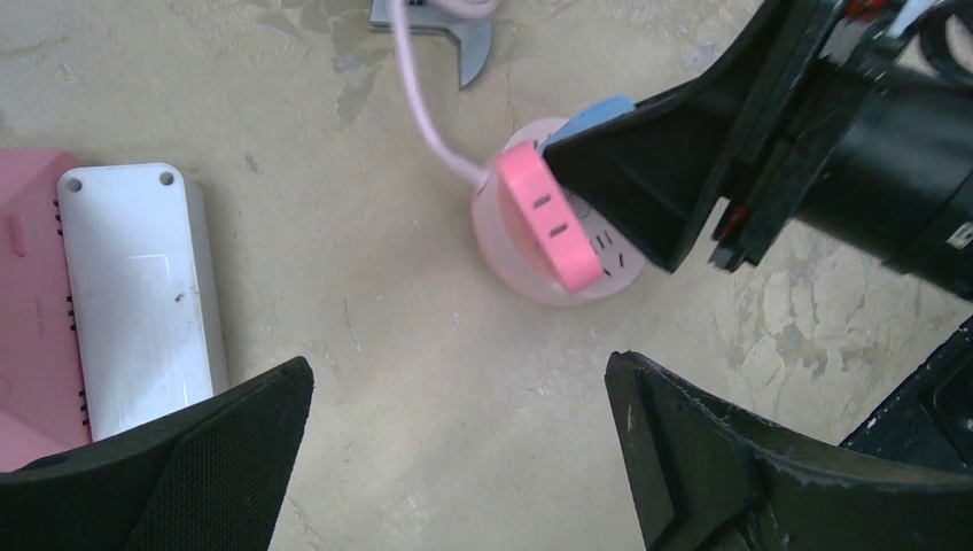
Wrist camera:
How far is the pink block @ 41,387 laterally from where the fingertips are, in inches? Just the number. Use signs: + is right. -6.5
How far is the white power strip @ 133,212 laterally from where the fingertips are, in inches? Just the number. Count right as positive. -6.0
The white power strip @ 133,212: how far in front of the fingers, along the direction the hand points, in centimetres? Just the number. 8.8
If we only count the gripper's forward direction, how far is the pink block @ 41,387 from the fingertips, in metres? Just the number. 0.013
